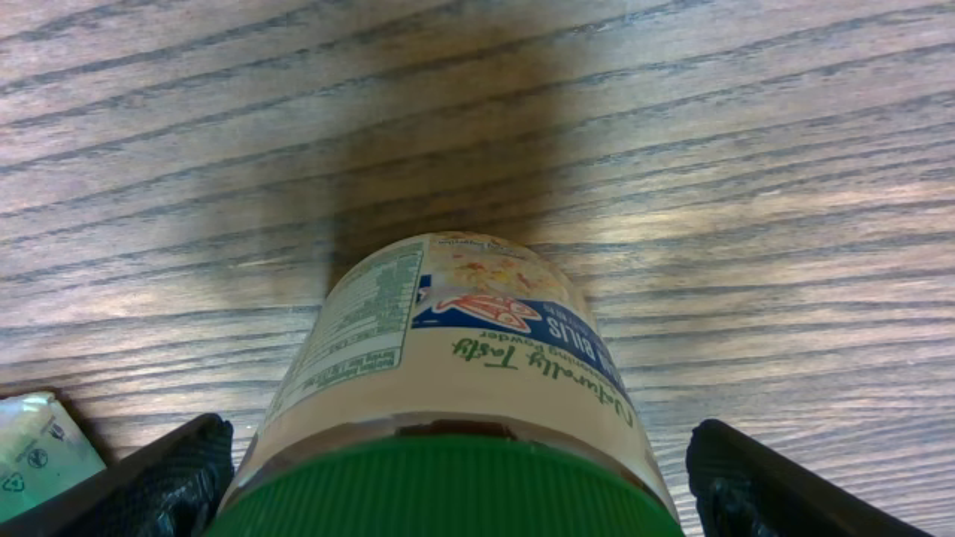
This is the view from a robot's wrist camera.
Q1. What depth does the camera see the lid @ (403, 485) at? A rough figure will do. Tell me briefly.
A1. 55 mm, roughly.

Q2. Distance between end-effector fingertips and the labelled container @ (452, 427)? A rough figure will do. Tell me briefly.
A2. The gap is 37 mm.

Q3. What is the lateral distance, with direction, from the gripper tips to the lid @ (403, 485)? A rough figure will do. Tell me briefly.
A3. Best guess: 7 mm to the left.

